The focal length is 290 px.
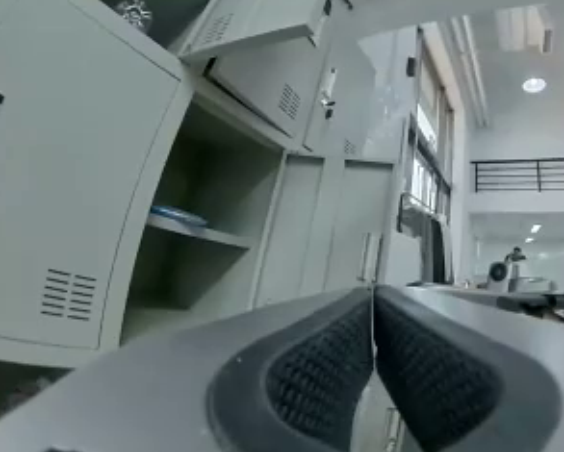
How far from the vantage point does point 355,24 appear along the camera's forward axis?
157.0 cm

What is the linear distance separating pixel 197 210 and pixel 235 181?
163 millimetres

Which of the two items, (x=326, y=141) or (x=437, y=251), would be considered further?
(x=437, y=251)

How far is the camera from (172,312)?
2.590 feet

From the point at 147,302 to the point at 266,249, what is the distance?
41.7 centimetres

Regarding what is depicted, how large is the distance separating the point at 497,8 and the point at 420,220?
179.0 centimetres

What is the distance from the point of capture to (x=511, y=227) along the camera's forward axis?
488.5 cm

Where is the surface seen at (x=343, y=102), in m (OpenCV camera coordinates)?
(0.166, -0.353, 0.772)

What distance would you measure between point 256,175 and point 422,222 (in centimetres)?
207.5

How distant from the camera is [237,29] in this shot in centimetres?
36.8

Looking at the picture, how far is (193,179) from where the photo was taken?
0.88 meters

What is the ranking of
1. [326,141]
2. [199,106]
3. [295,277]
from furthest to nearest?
[326,141]
[295,277]
[199,106]

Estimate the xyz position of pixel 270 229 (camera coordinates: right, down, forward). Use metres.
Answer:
(-0.025, 0.008, 0.649)

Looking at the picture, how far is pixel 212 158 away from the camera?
0.83 meters

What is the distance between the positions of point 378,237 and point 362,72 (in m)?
0.61

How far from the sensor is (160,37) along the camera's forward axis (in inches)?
25.06

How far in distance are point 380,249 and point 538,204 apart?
20.651 feet

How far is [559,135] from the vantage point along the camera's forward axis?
393.8 centimetres

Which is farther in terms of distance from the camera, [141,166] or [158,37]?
[158,37]

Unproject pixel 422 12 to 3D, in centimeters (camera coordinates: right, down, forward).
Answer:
(78.2, -127.6, 128.1)

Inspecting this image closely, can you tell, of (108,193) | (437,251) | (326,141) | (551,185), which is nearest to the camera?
(108,193)

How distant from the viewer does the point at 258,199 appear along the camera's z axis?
27.09 inches

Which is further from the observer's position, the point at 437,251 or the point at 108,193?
the point at 437,251
